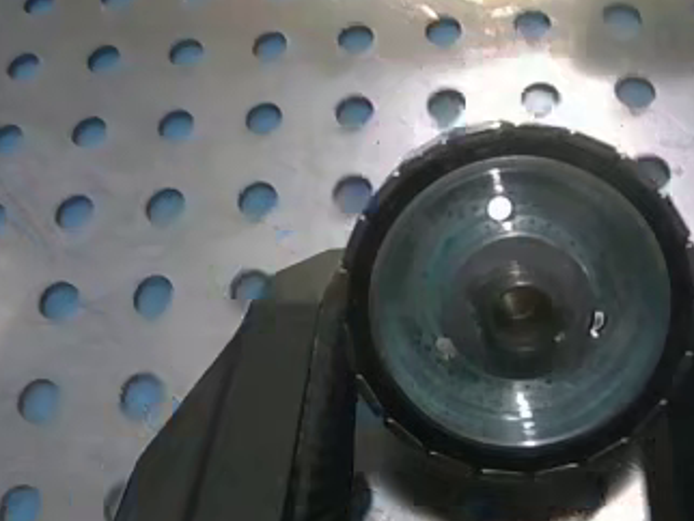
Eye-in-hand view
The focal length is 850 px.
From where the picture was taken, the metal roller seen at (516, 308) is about 0.091 metres away.
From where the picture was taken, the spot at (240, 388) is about 0.081 metres away.
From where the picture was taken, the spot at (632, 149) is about 0.120 metres away.
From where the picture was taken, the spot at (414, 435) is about 0.091 metres away.
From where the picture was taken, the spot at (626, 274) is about 0.089 metres away.
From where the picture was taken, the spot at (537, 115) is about 0.125 metres away.
